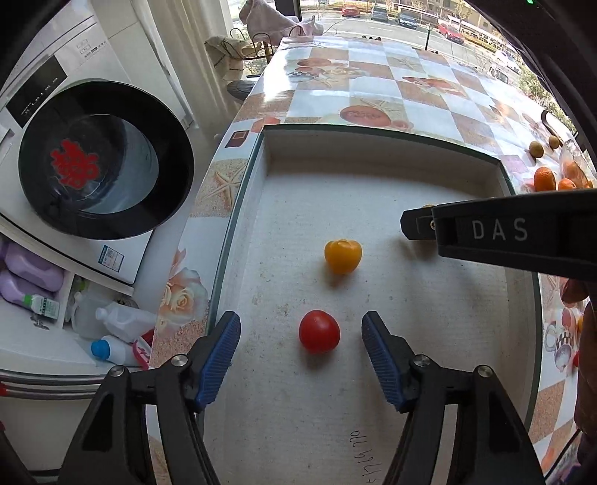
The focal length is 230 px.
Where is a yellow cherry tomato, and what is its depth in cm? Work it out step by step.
Location: (343, 253)
Endpoints: (324, 256), (361, 256)
Apparent size = 361 - 324 = 37 px
Real size ≈ 2.1 cm
Distance from the camera = focal length × real size / apparent size = 230 × 2.1 / 37 = 13.1 cm
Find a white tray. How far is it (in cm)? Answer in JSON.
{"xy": [284, 416], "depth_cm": 11.2}
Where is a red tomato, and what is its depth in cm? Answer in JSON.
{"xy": [318, 329], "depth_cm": 11.3}
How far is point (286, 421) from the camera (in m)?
0.11
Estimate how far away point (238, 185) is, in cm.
18.1
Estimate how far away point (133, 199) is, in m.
0.50
